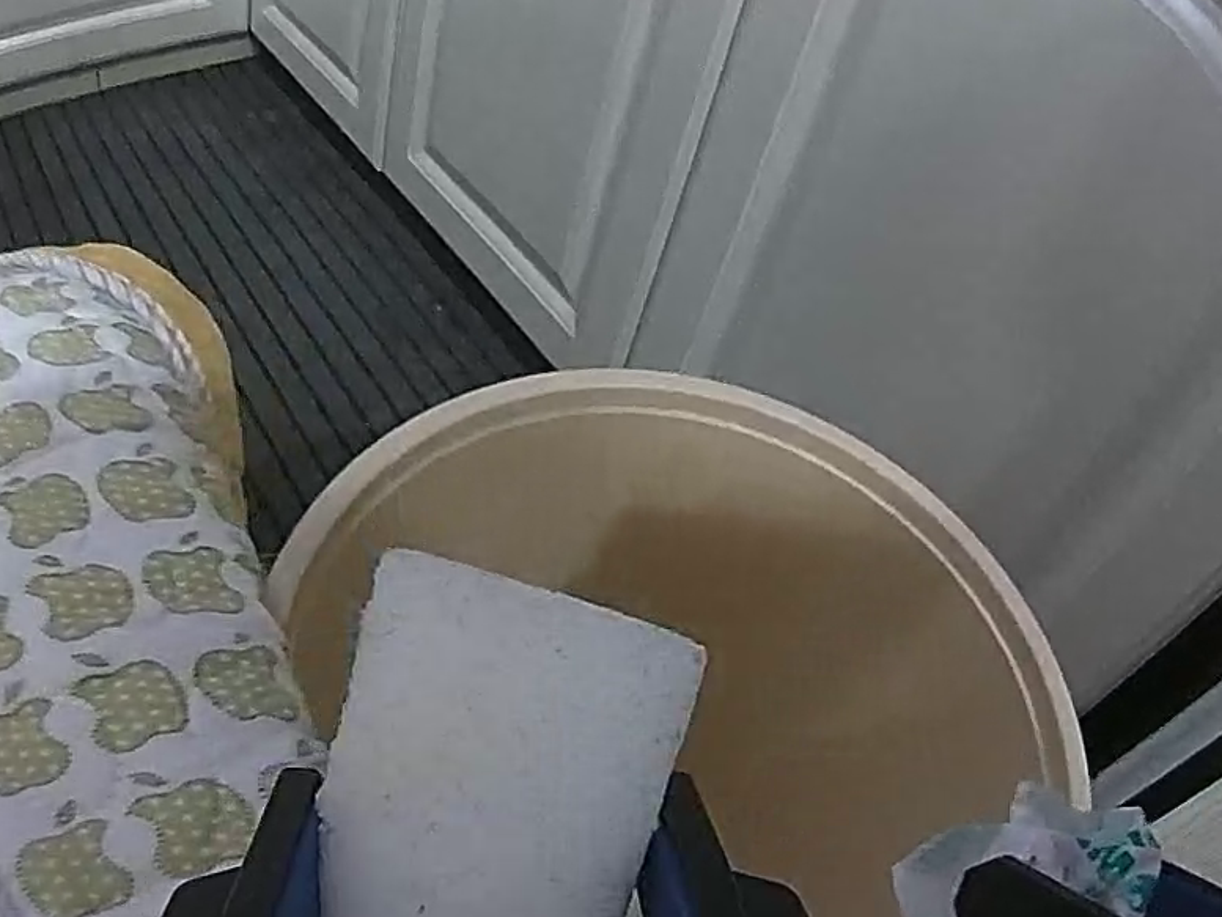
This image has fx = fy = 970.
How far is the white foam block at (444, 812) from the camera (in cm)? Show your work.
Real size: about 3.7 cm
Edge pixels: (327, 775), (636, 873)
Size in pixels = sqrt((636 - 327)^2 + (873 - 775)^2) = 324 px
Depth = focal length * real size / size in pixels = 970 * 3.7 / 324 = 11.1 cm
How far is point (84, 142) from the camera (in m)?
1.137
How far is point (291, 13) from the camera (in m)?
1.126
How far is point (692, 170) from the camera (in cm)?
64.7
